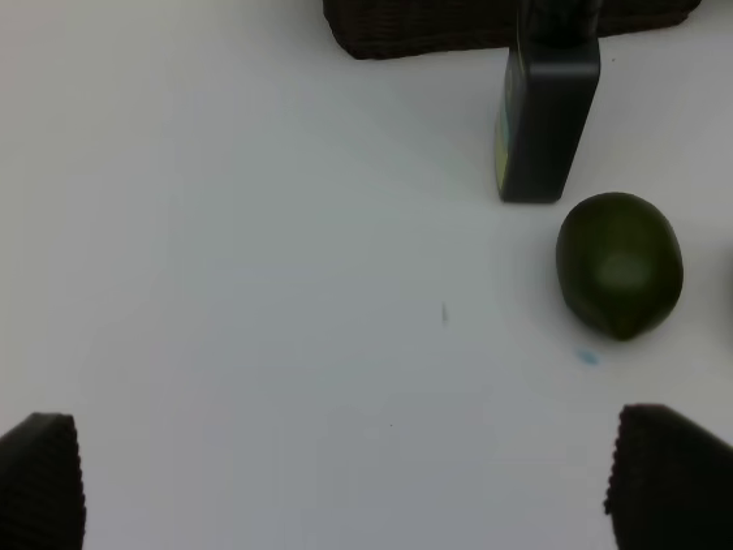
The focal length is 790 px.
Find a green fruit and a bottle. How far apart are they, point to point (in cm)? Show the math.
Green fruit: pixel (619, 253), depth ≈ 37.0 cm
Bottle: pixel (552, 74), depth ≈ 36.8 cm
Gap across the image ≈ 8.8 cm
Depth gap = 37.0 − 36.8 = 0.2 cm
Distance = √(gap across the image² + depth gap²) = √(8.8² + 0.2²) = 8.8 cm
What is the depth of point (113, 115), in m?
0.50
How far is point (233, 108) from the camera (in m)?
0.50
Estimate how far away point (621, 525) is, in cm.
11.4
